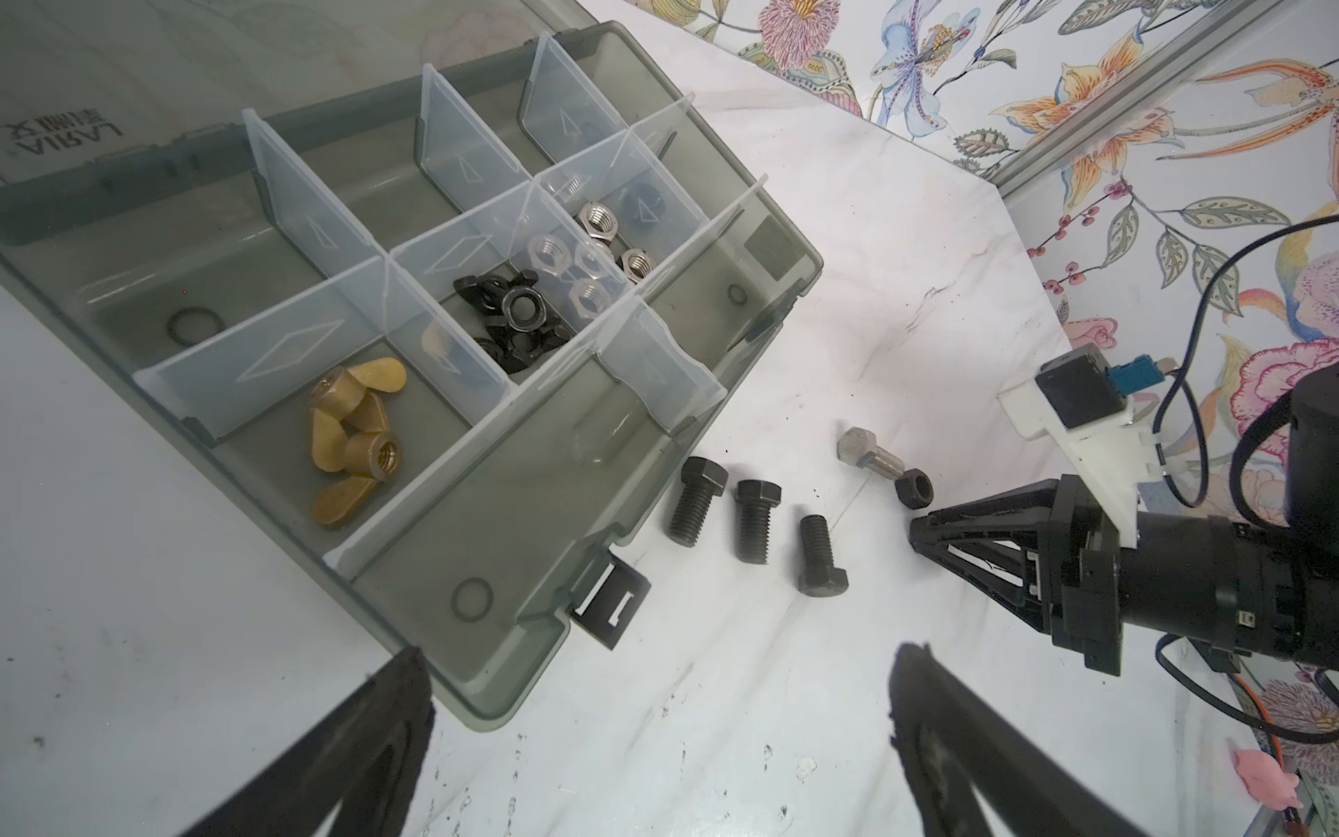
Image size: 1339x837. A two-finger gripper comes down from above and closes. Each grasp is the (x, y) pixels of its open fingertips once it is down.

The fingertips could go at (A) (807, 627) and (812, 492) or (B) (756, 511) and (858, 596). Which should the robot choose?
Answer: A

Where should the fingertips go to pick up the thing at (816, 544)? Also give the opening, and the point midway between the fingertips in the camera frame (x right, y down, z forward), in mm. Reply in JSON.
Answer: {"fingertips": [[772, 566], [841, 554]], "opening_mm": 56, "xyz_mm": [85, 84, 274]}

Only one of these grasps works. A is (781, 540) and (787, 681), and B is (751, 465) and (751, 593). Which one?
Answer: B

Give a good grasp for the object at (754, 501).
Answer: [[718, 519], [776, 531]]

